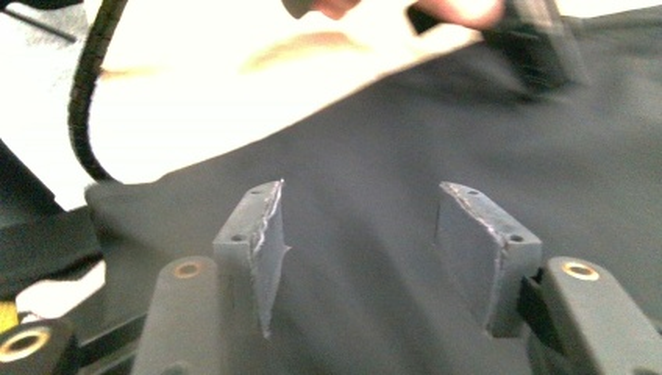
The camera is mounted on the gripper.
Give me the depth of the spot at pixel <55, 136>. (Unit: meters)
0.985 meters

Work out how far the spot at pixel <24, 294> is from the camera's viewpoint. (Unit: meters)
0.204 meters

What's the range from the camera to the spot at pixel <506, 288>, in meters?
0.073 meters

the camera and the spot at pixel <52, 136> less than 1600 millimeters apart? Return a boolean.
true

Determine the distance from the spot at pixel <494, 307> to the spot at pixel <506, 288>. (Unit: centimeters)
0.5 centimeters

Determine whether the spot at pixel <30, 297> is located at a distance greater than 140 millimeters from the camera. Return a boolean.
true

